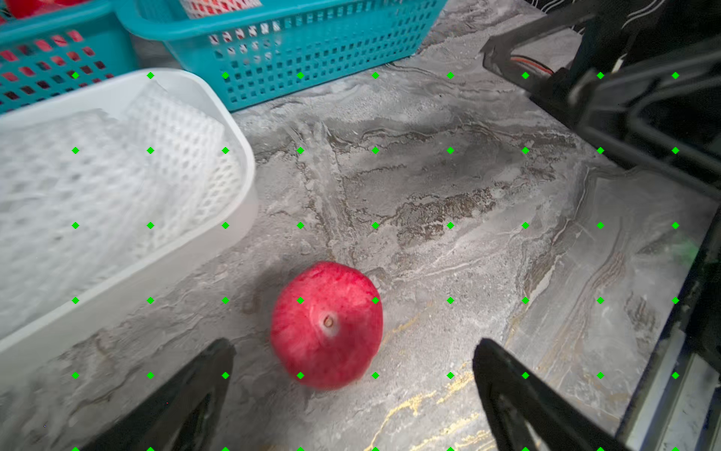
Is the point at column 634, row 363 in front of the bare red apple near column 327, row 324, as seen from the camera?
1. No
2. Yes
1. No
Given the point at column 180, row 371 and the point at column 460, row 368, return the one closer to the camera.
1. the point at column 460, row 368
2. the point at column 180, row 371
2. the point at column 180, row 371
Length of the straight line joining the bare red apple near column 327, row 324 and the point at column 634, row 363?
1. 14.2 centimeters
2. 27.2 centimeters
2. 27.2 centimeters
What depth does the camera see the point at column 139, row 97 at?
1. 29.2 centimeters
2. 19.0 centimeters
2. 19.0 centimeters
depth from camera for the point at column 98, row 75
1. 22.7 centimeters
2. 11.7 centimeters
1. 22.7 centimeters
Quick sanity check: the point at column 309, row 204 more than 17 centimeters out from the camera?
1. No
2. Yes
2. Yes
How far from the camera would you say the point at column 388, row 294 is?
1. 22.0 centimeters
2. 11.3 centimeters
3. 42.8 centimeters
1. 22.0 centimeters
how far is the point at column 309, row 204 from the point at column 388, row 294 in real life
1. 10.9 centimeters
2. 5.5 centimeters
1. 10.9 centimeters
